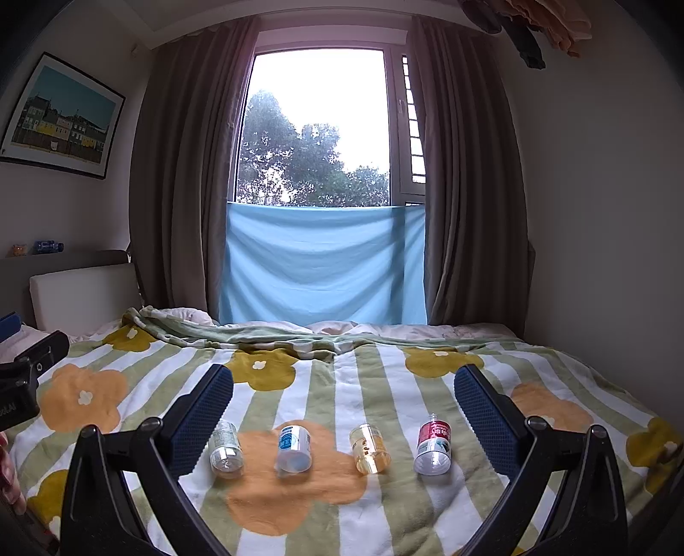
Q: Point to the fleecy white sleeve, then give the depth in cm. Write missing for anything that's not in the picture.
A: missing
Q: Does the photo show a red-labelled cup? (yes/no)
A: Yes.
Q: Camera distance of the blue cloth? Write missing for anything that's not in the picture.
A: 130.0 centimetres.
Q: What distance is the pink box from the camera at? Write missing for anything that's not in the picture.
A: missing
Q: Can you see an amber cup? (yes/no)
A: Yes.
